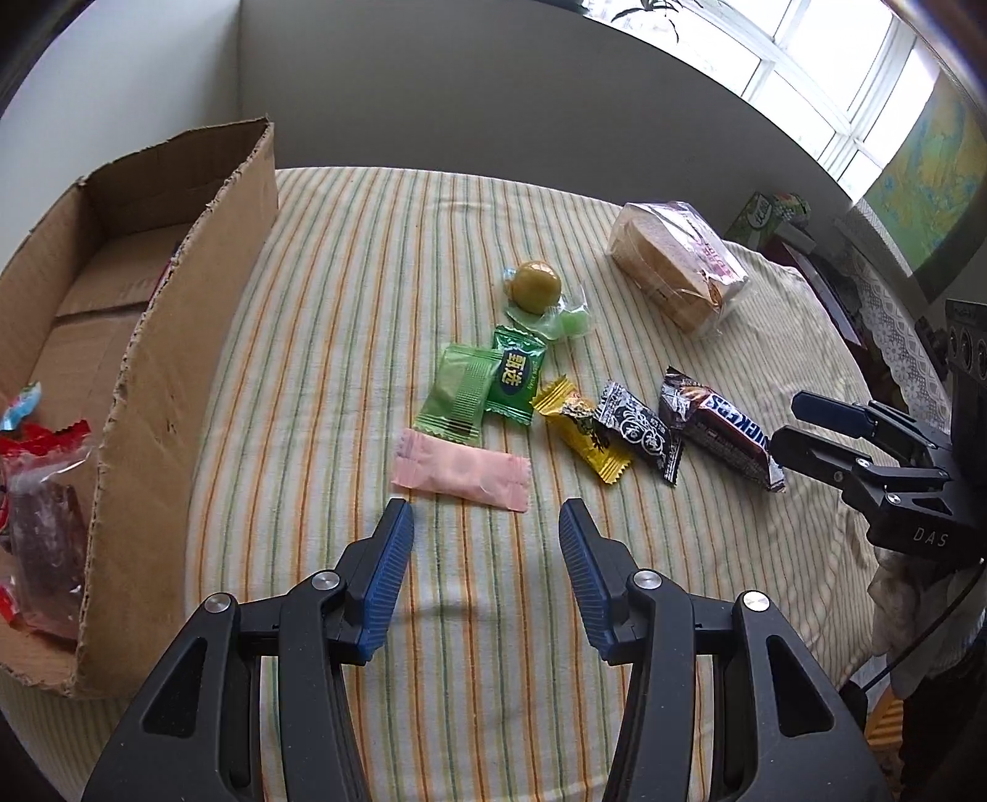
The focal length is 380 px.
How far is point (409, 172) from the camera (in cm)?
23.5
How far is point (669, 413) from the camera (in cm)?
17.0
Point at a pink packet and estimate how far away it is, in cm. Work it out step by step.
Position in the image: (426, 463)
Opposite edges: (396, 455), (528, 488)
Size in the image = √((528 − 396)² + (488 − 455)²) = 136 px
Physical size ≈ 5.0 cm
Distance from the camera = focal length × physical size / size in the image = 380 × 5.0 / 136 = 14.0 cm
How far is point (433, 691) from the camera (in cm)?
9.5
